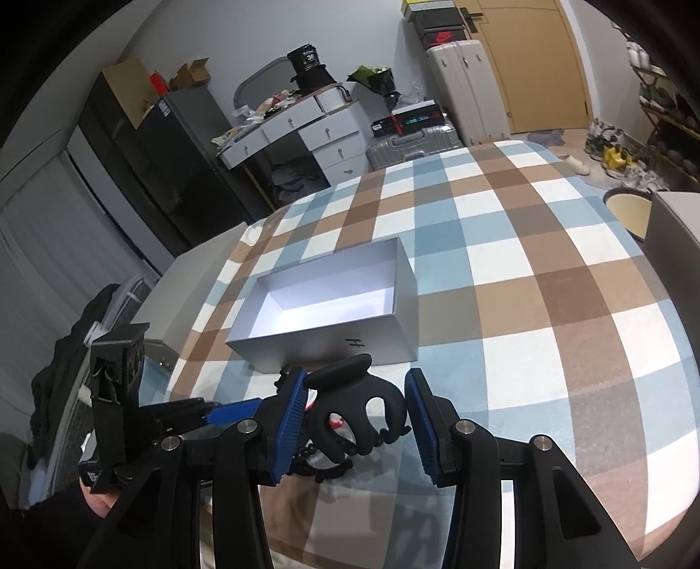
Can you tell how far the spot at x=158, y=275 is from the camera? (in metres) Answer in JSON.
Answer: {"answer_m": 2.662}
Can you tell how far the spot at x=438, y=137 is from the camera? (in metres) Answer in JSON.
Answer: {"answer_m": 1.049}
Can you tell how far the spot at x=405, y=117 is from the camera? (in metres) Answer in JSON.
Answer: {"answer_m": 1.031}
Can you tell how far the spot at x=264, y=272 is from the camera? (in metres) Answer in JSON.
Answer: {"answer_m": 0.468}
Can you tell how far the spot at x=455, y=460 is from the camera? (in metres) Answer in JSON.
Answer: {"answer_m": 0.064}
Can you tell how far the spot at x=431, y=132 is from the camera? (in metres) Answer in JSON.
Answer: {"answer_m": 1.039}
